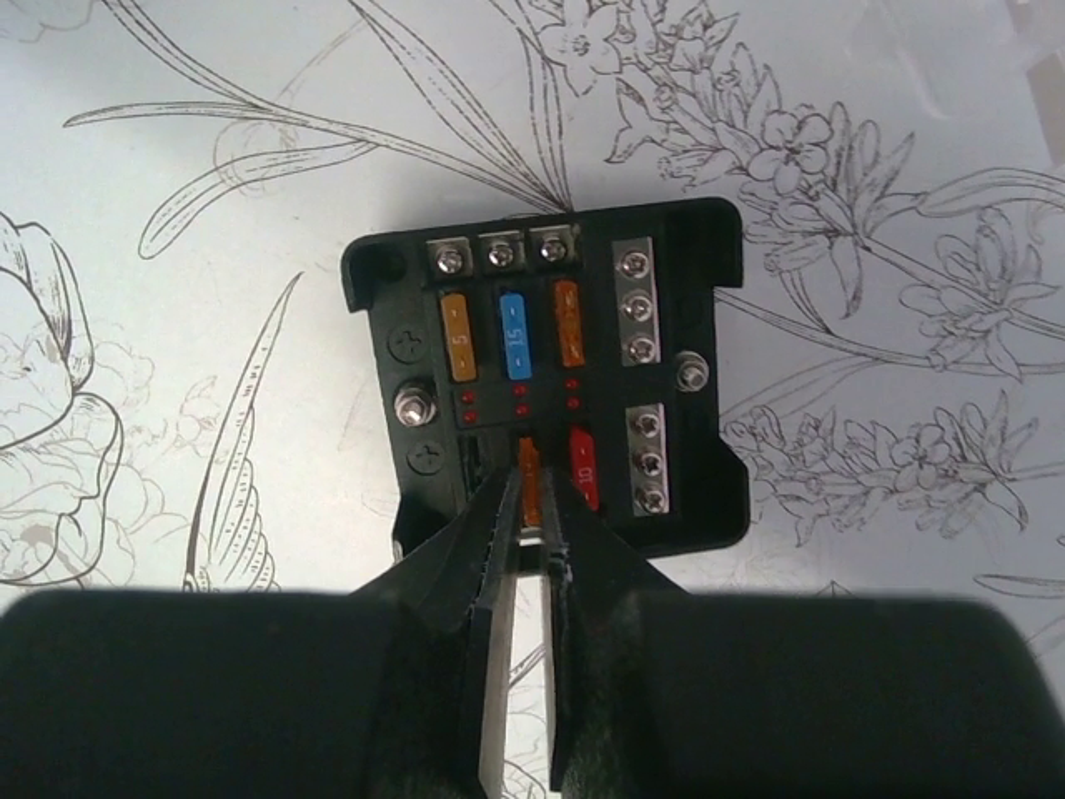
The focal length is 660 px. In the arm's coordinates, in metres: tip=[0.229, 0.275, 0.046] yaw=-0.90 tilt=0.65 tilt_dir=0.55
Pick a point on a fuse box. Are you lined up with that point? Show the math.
Fuse box: at (541, 340)
Where the gripper would land if lowered straight down: (510, 468)
Offset right in the image ≈ 0.008 m
Offset up in the image ≈ 0.031 m
Image right, in the arm's axes = (cos(yaw), sin(yaw)) = (cos(-0.90), sin(-0.90)) = (0.622, -0.783)
Image up, in the arm's axes = (-sin(yaw), cos(yaw)) = (0.783, 0.622)
Move = offset right × image right + offset up × image up = 0.008 × (0.622, -0.783) + 0.031 × (0.783, 0.622) = (0.029, 0.013) m
New position = tip + move = (0.229, 0.275) + (0.029, 0.013) = (0.258, 0.288) m
Distance to move = √(0.029² + 0.013²) = 0.032 m
Lined up (within 0.02 m)? 0.032 ≥ 0.02, so no
